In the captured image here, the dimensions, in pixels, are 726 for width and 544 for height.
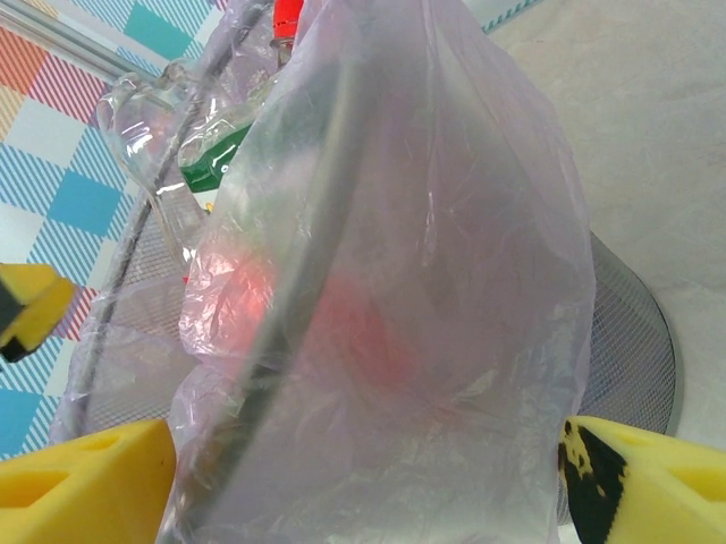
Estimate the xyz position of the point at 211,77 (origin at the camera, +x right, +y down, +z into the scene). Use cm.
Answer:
(-8.5, -11.4, 25.8)

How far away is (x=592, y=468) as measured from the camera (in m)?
0.08

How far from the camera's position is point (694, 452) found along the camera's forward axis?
0.237 feet

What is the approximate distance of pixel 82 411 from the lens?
218 millimetres

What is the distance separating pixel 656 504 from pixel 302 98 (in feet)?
0.27

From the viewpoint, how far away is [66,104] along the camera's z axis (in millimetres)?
732

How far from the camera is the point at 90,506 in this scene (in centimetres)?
6.7

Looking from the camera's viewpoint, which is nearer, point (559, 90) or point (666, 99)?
point (666, 99)

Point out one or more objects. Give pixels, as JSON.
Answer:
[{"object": "bagged wall", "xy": [397, 340]}]

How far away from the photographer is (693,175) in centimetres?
30.0

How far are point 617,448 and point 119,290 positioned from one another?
0.27 meters

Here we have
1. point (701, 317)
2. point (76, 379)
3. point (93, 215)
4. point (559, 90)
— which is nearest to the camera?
point (76, 379)

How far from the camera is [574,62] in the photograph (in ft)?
1.35

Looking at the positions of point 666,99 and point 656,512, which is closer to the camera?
point 656,512

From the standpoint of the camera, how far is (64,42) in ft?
2.36

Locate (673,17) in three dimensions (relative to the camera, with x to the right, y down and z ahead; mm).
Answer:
(251, -203, 351)

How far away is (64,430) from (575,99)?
452 mm

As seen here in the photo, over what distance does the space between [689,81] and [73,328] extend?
82.1cm
